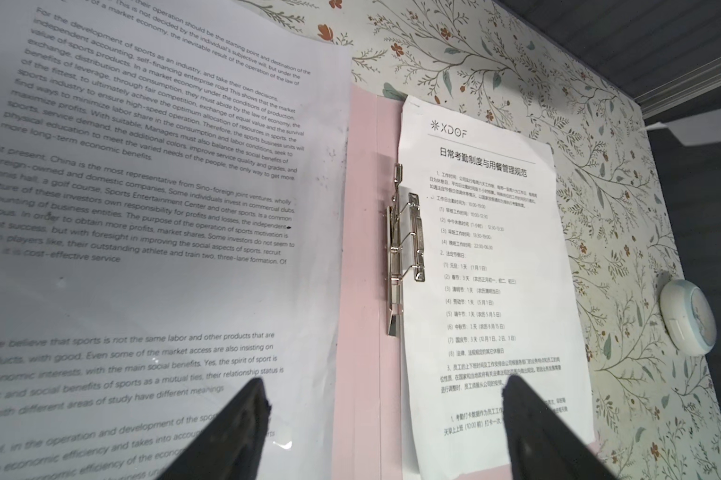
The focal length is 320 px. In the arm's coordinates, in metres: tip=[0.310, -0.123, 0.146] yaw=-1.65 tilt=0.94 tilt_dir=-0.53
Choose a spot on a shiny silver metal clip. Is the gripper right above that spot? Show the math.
Shiny silver metal clip: pixel (401, 248)
Where the gripper would land: (277, 366)
Error right in the image ≈ 0.086 m
Error up in the image ≈ 0.077 m
Image right, in the arm's axes = (cos(yaw), sin(yaw)) = (cos(-1.65), sin(-1.65)) = (-0.079, -0.997)
Image up, in the arm's axes = (-sin(yaw), cos(yaw)) = (0.997, -0.079)
Move = error right × image right + error up × image up = 0.086 × (-0.079, -0.997) + 0.077 × (0.997, -0.079) = (0.070, -0.092) m
Goal = tip + move = (0.310, -0.123) + (0.070, -0.092) = (0.380, -0.215) m
Length of the move = √(0.070² + (-0.092)²) = 0.116 m
Lined up (within 0.02 m)? 0.116 ≥ 0.02, so no
